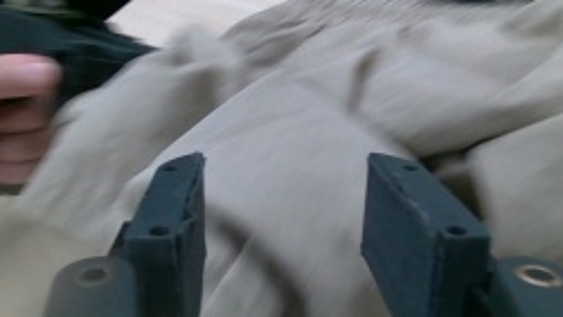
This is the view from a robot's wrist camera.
Along the viewing direction, how far away is the point at (401, 79)?
Answer:
0.224 meters.
The point at (21, 106) — depth?
Answer:
0.238 meters.
What's the range from the camera to the point at (298, 248)?
Answer:
0.174 meters.
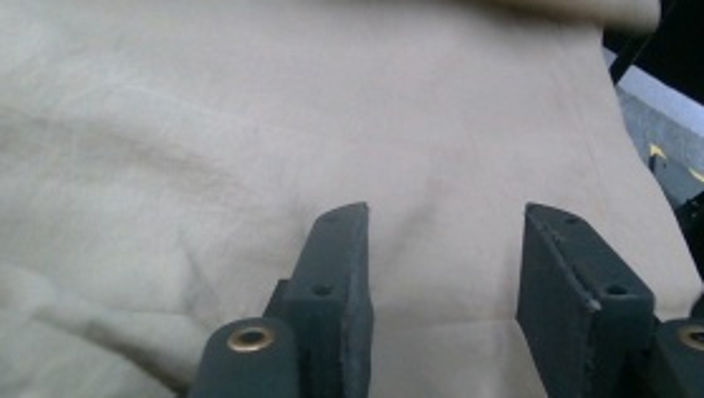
Along the viewing direction, how far away is the point at (107, 16)?
Answer:
0.174 meters.
The point at (309, 154) — depth?
Answer:
0.169 meters.
What's the range from the camera to the point at (382, 149)?
Answer:
0.181 meters.
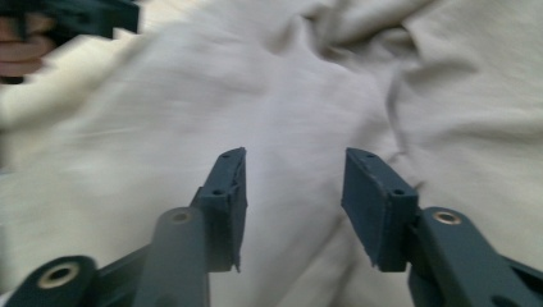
Along the viewing direction, how far away is the point at (389, 99)?
Answer:
0.178 meters.
The point at (423, 99) — depth?
Answer:
0.170 meters.
What's the range from the camera to the point at (252, 262)?
Answer:
0.142 meters.
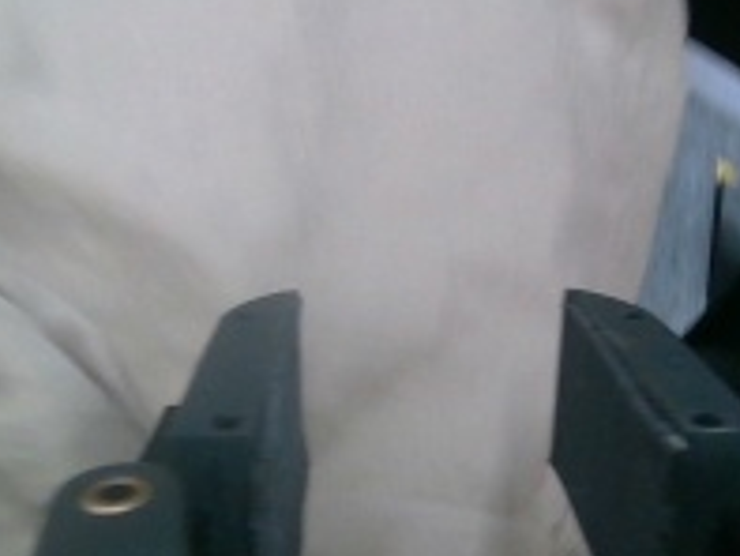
Along the viewing direction, how far away is the point at (527, 20)?
Answer:
0.245 meters.
The point at (317, 13) — depth?
Answer:
0.207 meters.
What's the range from the camera to the point at (576, 16)?
Answer:
0.258 meters.
